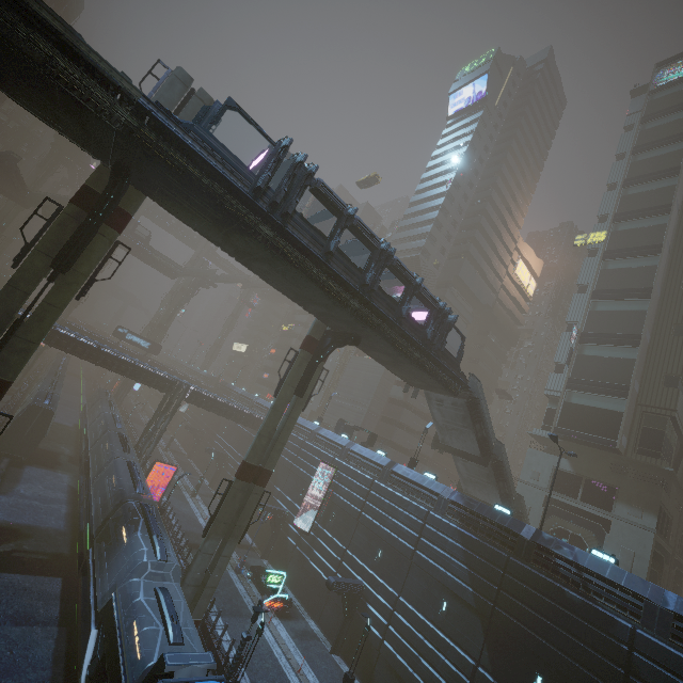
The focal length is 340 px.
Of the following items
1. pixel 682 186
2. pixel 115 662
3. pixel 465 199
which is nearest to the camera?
pixel 115 662

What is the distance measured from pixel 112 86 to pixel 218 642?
1044 inches

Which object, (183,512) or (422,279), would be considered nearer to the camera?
(422,279)

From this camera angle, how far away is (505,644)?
19.0m

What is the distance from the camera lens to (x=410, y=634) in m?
22.3

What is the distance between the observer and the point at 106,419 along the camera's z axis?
132ft

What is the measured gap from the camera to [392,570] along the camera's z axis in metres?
25.5

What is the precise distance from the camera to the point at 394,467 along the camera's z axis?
30.2m

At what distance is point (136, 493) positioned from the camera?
24.9m

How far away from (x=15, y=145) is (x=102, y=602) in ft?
345

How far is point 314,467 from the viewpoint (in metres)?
36.3

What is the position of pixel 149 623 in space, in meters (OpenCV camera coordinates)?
(-8.89, 13.10, 15.85)

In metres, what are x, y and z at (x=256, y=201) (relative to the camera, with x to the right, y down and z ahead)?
(-3.53, -5.83, 14.20)

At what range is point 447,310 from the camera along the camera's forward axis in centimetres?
2209

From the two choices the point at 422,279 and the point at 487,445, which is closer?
the point at 422,279

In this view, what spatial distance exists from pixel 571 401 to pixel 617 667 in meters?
26.9

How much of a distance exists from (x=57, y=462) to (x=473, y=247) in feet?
209

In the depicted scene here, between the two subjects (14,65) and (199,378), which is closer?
(14,65)

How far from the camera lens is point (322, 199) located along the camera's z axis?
16359 millimetres

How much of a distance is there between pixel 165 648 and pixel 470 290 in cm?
5721

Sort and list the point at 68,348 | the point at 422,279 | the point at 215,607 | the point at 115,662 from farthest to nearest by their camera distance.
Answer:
the point at 68,348
the point at 215,607
the point at 422,279
the point at 115,662

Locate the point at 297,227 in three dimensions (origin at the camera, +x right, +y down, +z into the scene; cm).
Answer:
(-206, -529, 1590)

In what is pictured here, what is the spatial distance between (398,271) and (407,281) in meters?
0.93
